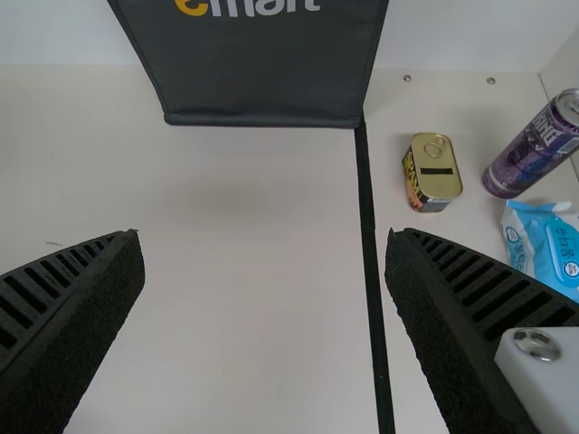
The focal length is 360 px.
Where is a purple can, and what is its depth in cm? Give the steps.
Position in the image: (534, 149)
Edge pixels: (523, 129), (558, 165)
Size in pixels = sqrt((558 - 523)^2 + (165 - 129)^2) = 50 px
Physical size ≈ 5.7 cm
Depth = focal length * physical size / size in pixels = 360 * 5.7 / 50 = 41.0 cm
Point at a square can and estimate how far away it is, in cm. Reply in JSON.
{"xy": [433, 173], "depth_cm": 45.5}
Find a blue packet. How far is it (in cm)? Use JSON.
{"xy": [547, 245], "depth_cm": 40.6}
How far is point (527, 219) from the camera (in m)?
0.427
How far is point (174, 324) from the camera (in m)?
0.417
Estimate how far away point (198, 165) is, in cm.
50.9
